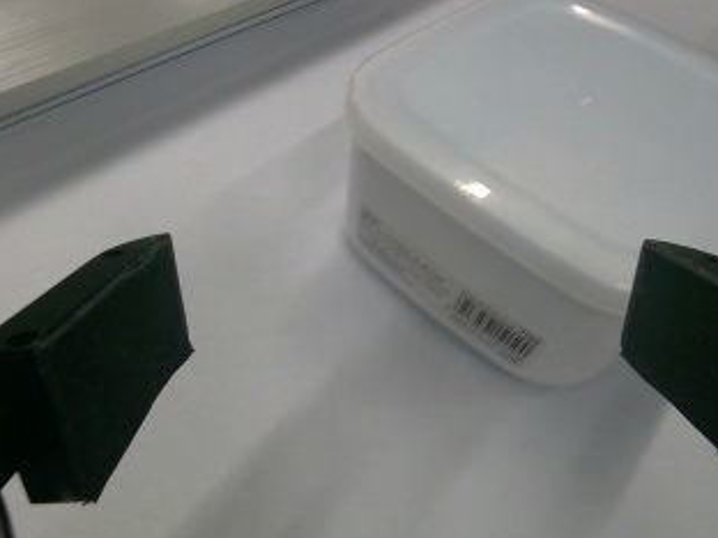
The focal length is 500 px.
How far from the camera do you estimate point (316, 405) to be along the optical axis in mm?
153

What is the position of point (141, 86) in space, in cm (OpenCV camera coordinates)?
(-10.0, -8.4, 23.1)

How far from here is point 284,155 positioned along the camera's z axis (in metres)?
0.21

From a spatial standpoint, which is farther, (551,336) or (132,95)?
(132,95)

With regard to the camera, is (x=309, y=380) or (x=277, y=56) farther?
(x=277, y=56)

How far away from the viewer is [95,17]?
233 millimetres

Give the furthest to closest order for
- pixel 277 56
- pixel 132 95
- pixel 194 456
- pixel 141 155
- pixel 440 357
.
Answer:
1. pixel 277 56
2. pixel 132 95
3. pixel 141 155
4. pixel 440 357
5. pixel 194 456

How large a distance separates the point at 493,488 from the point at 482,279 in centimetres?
6.1

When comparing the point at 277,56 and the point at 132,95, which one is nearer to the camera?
the point at 132,95

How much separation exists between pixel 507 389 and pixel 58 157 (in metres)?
0.19

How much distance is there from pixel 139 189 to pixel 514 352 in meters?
0.15

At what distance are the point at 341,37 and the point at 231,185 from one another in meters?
0.12

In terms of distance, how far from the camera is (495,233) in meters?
0.13

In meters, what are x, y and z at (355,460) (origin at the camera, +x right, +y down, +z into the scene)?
(-0.001, 0.056, 0.144)

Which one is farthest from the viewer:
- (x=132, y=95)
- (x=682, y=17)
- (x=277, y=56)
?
(x=682, y=17)

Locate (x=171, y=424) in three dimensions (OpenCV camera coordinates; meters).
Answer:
(-0.054, 0.045, 0.145)

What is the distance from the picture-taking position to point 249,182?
204mm

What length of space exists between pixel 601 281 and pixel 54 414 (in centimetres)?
11.5

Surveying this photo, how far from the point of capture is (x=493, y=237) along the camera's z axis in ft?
0.43

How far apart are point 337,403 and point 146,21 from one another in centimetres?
20.1

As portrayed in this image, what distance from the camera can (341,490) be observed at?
0.456 feet

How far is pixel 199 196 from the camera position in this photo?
0.646 feet

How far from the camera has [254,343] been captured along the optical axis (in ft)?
0.53
